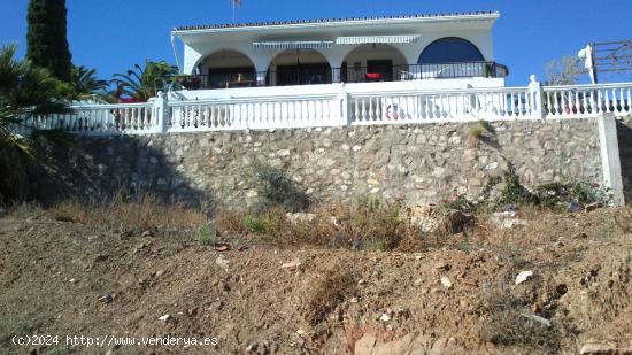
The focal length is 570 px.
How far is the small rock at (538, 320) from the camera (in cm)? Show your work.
Edges: (522, 312), (552, 325)
Real span: about 30.9 cm
Apparent span = sqrt((552 - 522)^2 + (325 - 312)^2) = 33 px
Distance from the camera = focal length * real span / apparent span = 570 * 30.9 / 33 = 533.7 cm
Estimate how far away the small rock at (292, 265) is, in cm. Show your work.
Edges: (280, 266), (301, 264)
Real span: about 25.9 cm
Apparent span = sqrt((301 - 280)^2 + (266 - 264)^2) = 21 px
Distance from the camera = focal length * real span / apparent span = 570 * 25.9 / 21 = 703.0 cm
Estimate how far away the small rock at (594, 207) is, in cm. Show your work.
Edges: (583, 211), (602, 203)
Real span: about 36.6 cm
Apparent span = sqrt((602 - 583)^2 + (211 - 203)^2) = 21 px
Distance from the camera = focal length * real span / apparent span = 570 * 36.6 / 21 = 993.4 cm
